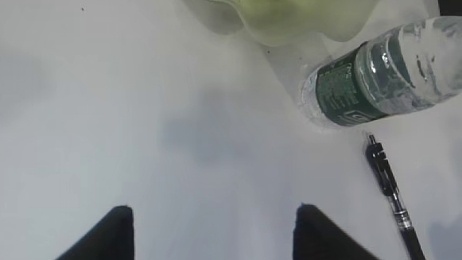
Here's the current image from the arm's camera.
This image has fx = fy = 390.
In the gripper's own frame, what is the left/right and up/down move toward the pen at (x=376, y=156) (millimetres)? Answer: Right 154 millimeters; down 81 millimeters.
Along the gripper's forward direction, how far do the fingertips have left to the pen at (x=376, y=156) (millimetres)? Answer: Approximately 234 millimeters.
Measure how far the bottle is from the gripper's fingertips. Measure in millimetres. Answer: Approximately 197 millimeters.
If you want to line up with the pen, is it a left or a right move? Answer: Right.
